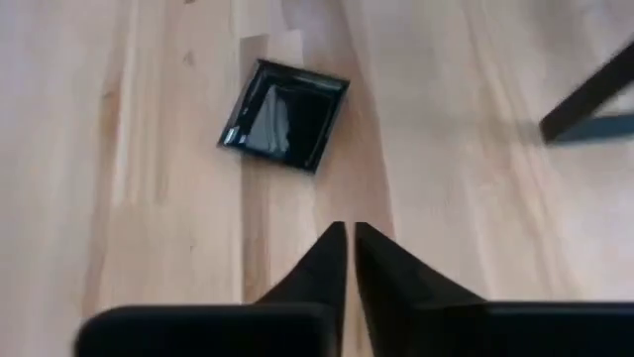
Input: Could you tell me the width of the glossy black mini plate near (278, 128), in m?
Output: About 0.065 metres
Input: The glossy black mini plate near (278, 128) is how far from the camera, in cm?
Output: About 20.4 centimetres
